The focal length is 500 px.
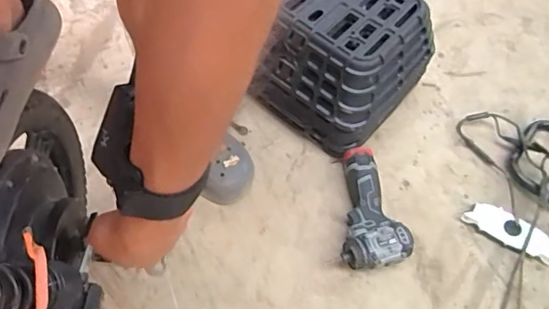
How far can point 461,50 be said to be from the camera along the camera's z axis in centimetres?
105.1

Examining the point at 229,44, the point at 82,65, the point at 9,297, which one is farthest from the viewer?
the point at 82,65

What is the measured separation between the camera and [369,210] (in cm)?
82.2

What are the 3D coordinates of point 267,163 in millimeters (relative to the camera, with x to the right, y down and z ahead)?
(-13, 16, 911)

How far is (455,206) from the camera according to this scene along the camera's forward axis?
2.889 ft

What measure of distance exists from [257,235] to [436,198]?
1.046ft

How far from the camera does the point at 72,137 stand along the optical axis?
2.259 ft

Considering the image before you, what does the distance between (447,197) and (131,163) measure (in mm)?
702

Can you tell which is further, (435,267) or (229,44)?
(435,267)

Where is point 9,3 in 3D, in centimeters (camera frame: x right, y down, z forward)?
(-25.8, -14.7, 46.7)

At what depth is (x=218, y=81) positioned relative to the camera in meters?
0.241

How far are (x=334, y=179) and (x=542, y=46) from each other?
54.9 cm

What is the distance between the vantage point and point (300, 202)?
87.0cm

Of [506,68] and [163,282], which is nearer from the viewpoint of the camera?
[163,282]

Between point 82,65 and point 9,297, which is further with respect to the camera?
point 82,65

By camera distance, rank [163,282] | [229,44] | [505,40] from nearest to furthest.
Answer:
[229,44], [163,282], [505,40]

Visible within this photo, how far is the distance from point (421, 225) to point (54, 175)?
58.6 centimetres

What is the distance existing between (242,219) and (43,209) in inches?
14.16

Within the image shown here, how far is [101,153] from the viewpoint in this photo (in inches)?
14.19

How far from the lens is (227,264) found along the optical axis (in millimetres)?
803

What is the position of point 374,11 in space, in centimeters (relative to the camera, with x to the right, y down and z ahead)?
(15.7, -22.8, 80.9)

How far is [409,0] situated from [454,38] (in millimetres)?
304

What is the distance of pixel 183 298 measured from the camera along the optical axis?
30.25 inches
